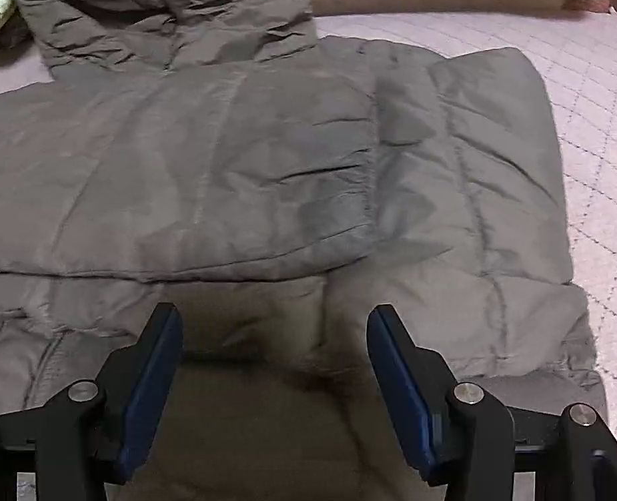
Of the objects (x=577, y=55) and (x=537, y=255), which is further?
(x=577, y=55)

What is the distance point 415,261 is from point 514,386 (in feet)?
0.221

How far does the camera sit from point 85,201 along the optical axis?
0.178 meters

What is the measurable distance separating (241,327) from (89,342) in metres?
0.084

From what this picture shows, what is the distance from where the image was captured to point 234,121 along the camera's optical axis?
0.187 m

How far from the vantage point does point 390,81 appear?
21.4 cm

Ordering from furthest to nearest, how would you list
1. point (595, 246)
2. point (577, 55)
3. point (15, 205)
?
point (577, 55)
point (595, 246)
point (15, 205)

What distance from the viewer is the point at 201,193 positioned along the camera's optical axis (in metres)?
0.173

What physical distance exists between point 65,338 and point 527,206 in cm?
23.3

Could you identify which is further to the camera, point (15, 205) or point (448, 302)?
point (15, 205)

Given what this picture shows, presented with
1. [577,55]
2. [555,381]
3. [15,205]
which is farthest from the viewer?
[577,55]

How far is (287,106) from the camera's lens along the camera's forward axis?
0.181m

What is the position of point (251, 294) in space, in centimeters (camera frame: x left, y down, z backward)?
(2.3, 1.8, -16.7)

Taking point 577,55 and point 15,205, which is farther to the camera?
point 577,55

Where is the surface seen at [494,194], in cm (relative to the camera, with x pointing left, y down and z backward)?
(-8.3, -2.3, -16.8)

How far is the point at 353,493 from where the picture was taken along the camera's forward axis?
132 millimetres

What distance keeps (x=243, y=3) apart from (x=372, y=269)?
23.6cm

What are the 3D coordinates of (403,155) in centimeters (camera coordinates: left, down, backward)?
(-4.5, -4.3, -18.2)

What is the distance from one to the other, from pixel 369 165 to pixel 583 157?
183mm

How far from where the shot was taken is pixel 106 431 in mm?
67

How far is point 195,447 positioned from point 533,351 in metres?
0.139

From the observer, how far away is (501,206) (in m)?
0.165

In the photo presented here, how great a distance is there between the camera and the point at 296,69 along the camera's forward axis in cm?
19.9
